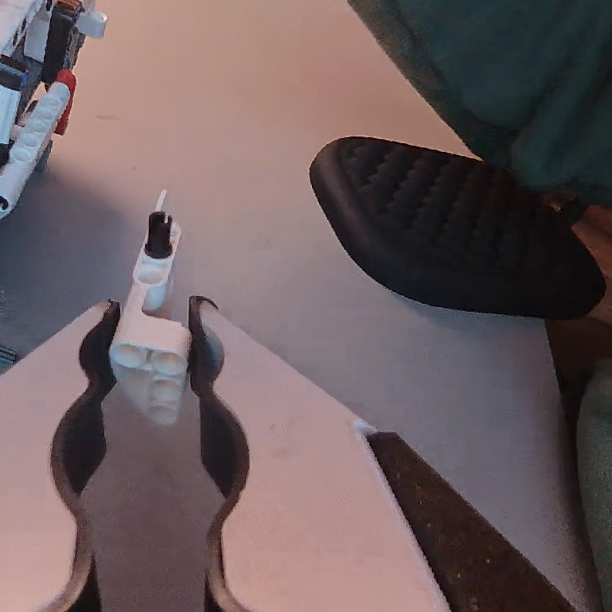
pixel (287, 169) z distance from camera: 15.2 inches
d(pixel (158, 579), pixel (487, 543)): 5.1 inches
less depth (pixel (150, 495) vs pixel (487, 543)): Pixel (487, 543)
3D dist pixel (469, 391) to pixel (287, 169): 6.3 inches
direct distance pixel (4, 112)–pixel (437, 504): 6.5 inches
depth order pixel (437, 504) vs pixel (4, 112) - farther: Pixel (4, 112)
camera depth of pixel (158, 579): 7.1 inches
pixel (469, 391) depth (from camera): 12.7 inches
